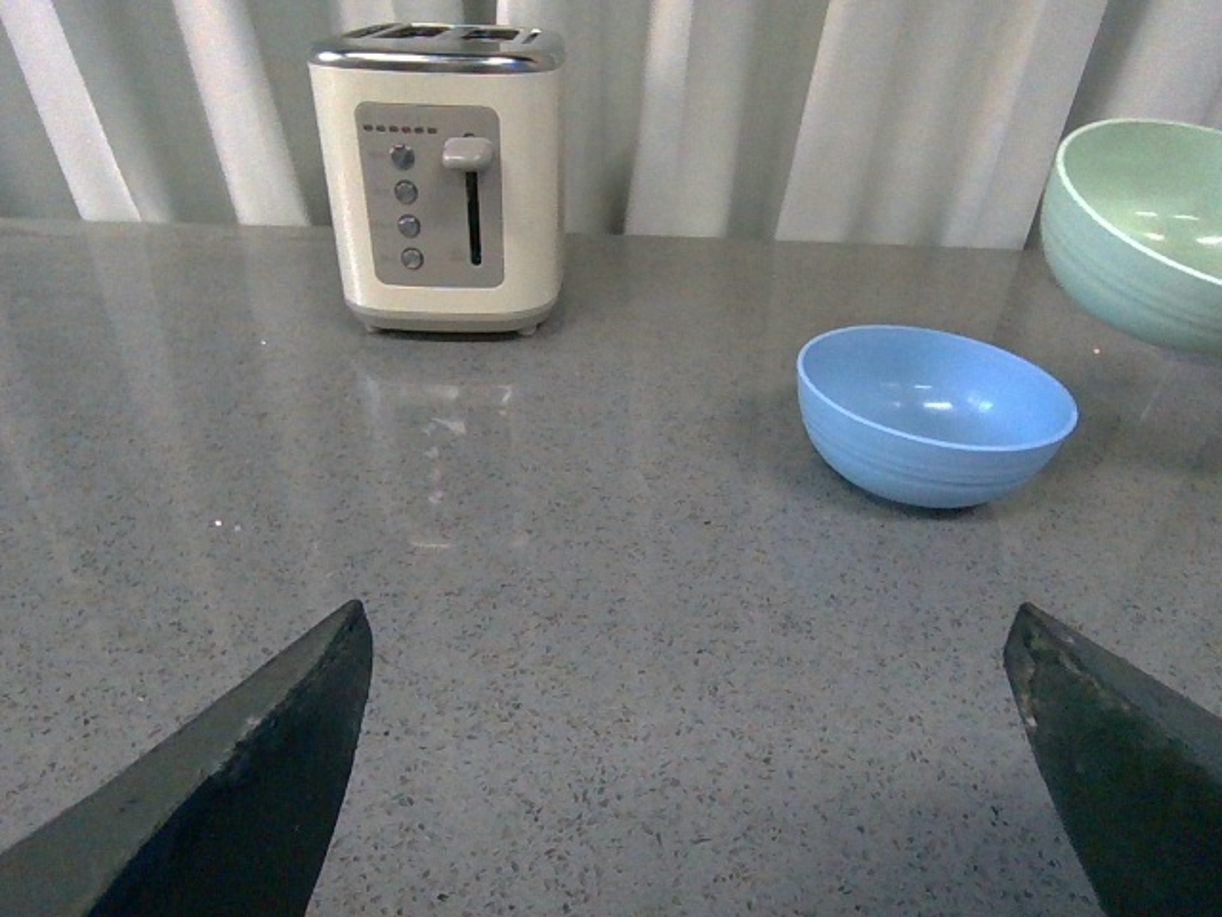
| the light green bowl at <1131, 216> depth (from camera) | 410mm |
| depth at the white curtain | 704mm |
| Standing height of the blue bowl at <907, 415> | 57mm |
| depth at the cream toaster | 447mm |
